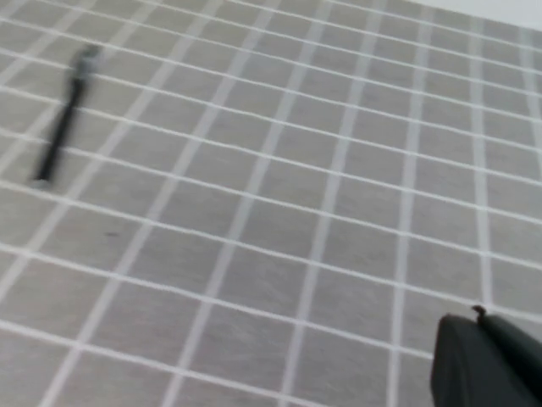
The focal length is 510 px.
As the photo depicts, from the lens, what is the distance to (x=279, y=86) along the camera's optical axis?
455mm

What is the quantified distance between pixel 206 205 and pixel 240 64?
0.571 ft

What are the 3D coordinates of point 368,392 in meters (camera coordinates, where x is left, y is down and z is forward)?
(-0.052, 0.092, 0.270)

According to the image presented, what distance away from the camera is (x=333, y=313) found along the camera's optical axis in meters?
0.302

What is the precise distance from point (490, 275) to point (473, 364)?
0.905 feet

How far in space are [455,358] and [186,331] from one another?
0.652 ft

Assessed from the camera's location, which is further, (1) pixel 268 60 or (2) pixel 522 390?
(1) pixel 268 60

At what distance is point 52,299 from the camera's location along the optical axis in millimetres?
274

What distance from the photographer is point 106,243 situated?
307mm

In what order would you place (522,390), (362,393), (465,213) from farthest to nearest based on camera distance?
(465,213), (362,393), (522,390)

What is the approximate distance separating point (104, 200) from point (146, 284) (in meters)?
0.072

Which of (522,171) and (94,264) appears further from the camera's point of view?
(522,171)

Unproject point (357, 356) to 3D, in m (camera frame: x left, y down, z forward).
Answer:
(-0.049, 0.078, 0.284)

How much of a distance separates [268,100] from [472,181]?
0.590 ft

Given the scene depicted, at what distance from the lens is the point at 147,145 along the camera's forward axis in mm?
378

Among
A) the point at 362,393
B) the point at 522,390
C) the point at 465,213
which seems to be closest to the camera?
the point at 522,390

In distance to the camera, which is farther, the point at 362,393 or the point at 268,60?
the point at 268,60

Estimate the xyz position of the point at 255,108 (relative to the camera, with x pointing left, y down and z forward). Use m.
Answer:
(0.012, -0.089, 0.431)

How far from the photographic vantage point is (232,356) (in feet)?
0.890

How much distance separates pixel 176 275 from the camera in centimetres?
30.2

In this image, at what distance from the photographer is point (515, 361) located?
0.092 meters

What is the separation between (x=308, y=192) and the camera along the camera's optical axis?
0.377 m

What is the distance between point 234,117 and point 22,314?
0.735 feet
